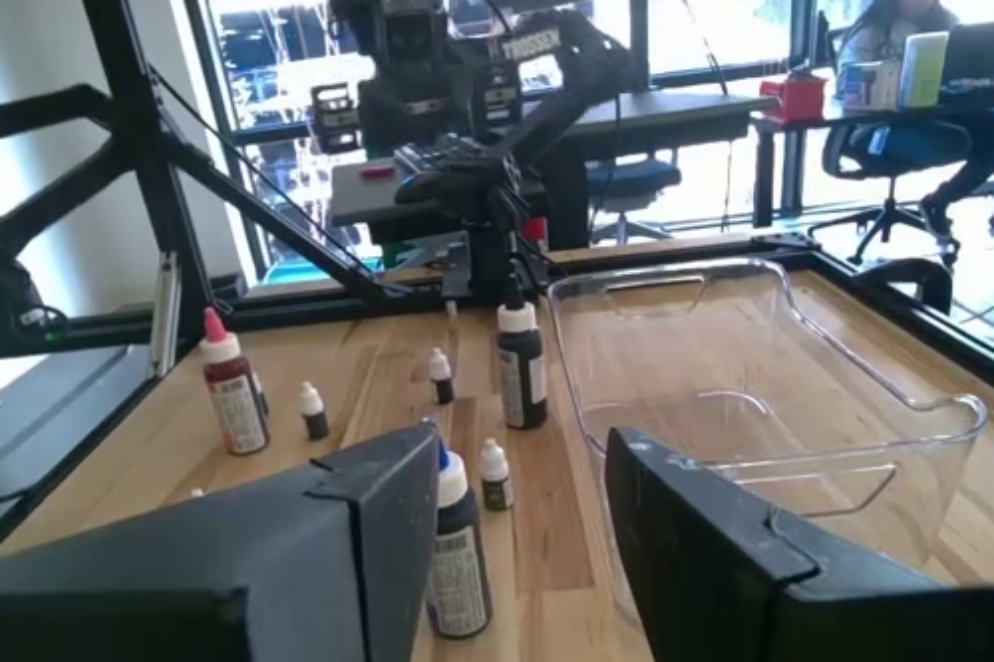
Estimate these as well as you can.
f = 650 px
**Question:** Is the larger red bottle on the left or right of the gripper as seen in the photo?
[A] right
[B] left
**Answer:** [B] left

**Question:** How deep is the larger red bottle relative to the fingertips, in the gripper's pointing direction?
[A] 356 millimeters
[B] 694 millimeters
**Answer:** [A] 356 millimeters

